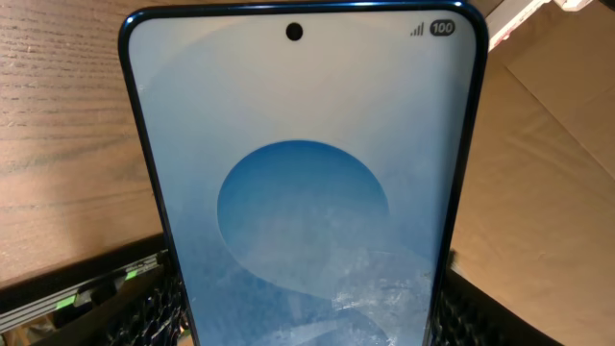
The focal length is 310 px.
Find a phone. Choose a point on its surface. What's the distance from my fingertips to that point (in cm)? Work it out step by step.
Where the fingertips would meet: pixel (306, 284), depth ≈ 9.5 cm
Phone: pixel (304, 100), depth ≈ 6.8 cm
Forward = object depth - fingertip depth = 6.8 - 9.5 = -2.7 cm
Right of the fingertips ≈ 0.0 cm
Down from the fingertips ≈ -5.0 cm
Straight-line distance = √(forward² + right² + down²) = √((-2.7)² + 0.0² + (-5.0)²) = 5.7 cm
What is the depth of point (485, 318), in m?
0.065
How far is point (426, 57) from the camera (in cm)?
6.3
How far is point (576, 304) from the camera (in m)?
0.745
